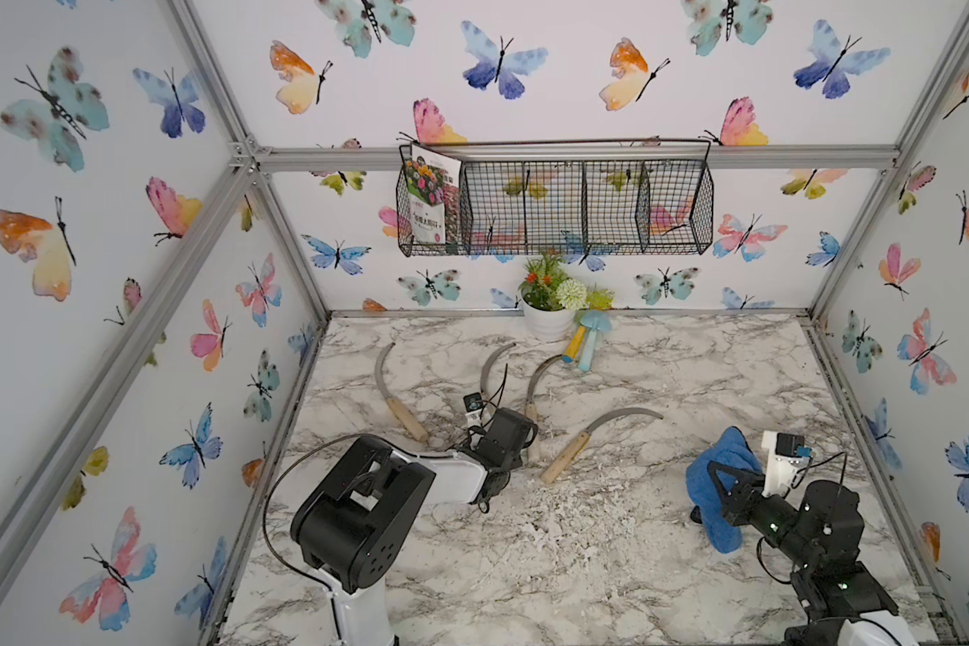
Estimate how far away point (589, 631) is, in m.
0.803
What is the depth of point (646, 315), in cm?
123.8
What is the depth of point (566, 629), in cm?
80.7
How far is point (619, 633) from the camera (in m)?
0.803
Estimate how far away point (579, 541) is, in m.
0.890
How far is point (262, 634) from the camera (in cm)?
80.2
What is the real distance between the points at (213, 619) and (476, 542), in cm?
44.6
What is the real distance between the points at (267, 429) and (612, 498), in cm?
70.7
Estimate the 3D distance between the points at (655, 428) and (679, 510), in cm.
17.2
